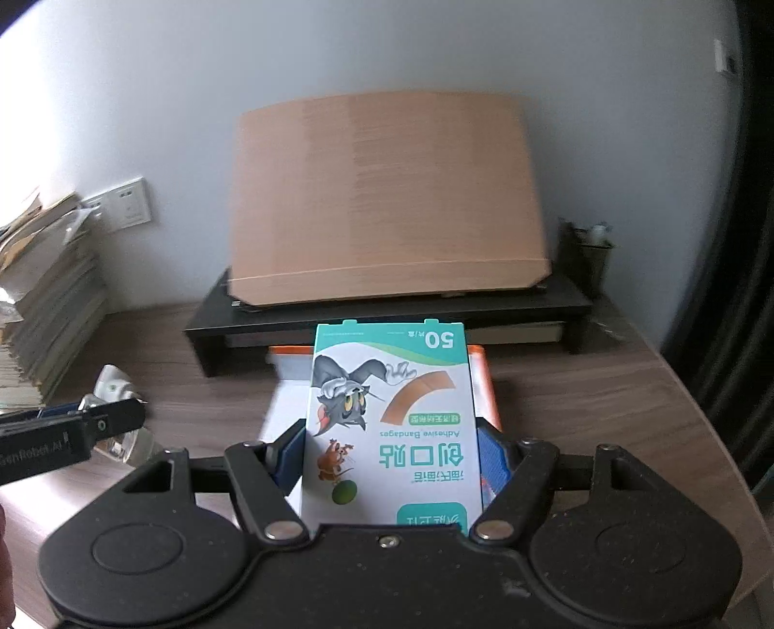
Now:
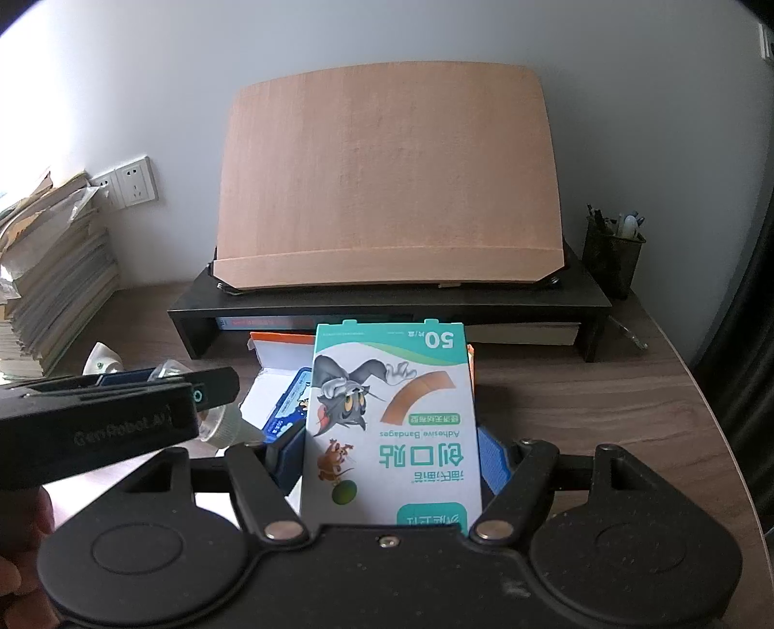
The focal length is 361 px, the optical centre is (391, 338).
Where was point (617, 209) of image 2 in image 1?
[588, 220]
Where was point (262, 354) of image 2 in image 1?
[282, 367]
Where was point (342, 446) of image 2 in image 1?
moved
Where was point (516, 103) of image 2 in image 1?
[501, 130]
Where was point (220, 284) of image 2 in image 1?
[237, 302]
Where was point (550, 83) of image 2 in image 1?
[527, 109]
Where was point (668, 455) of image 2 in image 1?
[652, 426]
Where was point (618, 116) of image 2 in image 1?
[587, 136]
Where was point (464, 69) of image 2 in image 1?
[454, 99]
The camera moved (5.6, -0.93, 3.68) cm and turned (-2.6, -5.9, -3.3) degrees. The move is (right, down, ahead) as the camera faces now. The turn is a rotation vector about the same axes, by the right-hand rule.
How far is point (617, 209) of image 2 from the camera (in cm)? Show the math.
In image 1: (588, 220)
Lens distortion: too large to triangulate
Depth ≈ 45.6 cm
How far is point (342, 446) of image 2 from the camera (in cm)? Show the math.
In image 1: it moved, so can't triangulate
Depth ≈ 12.3 cm
